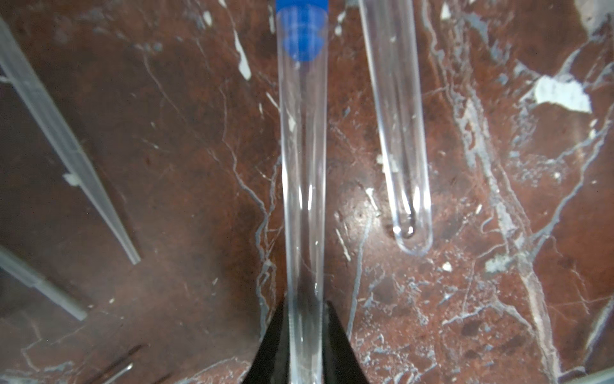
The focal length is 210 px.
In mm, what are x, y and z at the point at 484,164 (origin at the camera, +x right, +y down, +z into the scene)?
(74, -10, 89)

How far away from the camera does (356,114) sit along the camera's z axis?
0.080 meters

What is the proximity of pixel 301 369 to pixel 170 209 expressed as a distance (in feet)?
0.302

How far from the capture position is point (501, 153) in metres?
0.088

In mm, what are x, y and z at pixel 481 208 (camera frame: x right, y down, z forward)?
(76, 7, 93)

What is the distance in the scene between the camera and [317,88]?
7.7cm

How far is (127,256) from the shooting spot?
3.41 inches

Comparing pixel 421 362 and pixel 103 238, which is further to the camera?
pixel 421 362

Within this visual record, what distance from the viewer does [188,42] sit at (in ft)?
0.234

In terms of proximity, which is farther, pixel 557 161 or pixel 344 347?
pixel 557 161

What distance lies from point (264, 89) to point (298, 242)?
2.24 inches

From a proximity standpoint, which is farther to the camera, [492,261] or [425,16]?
[492,261]

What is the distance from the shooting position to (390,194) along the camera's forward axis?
0.089 meters

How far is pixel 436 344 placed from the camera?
0.109 meters

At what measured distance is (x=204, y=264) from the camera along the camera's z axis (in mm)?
90

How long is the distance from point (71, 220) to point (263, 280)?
76mm

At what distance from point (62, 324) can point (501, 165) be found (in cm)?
19.5

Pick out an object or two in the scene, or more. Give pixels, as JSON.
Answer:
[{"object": "clear test tube", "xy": [302, 166]}]
